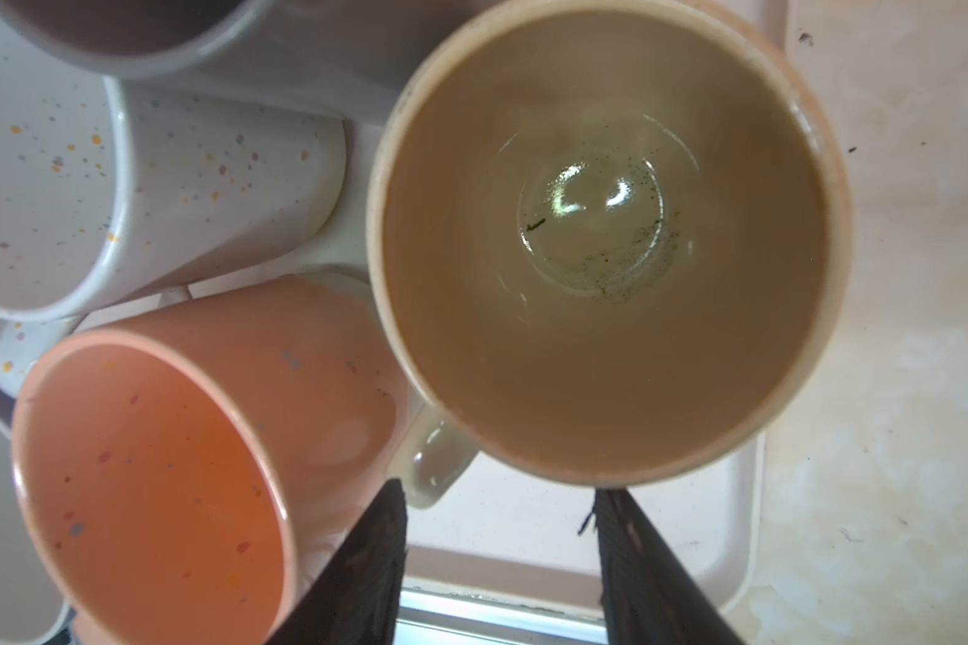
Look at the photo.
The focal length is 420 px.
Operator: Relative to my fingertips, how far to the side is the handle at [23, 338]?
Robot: 131 mm left, more or less.
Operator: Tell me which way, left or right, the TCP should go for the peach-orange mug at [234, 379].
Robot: For the peach-orange mug at [234, 379], it's left.
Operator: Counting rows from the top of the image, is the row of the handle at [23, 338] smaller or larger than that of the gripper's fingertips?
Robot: The row number is smaller for the handle at [23, 338].
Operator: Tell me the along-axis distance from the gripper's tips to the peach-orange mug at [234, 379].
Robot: 13 mm or so.
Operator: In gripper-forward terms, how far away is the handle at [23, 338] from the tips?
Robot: Still 35 mm.
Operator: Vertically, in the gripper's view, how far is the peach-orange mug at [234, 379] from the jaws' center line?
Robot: About 22 mm up.
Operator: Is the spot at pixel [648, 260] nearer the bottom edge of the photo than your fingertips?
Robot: No.
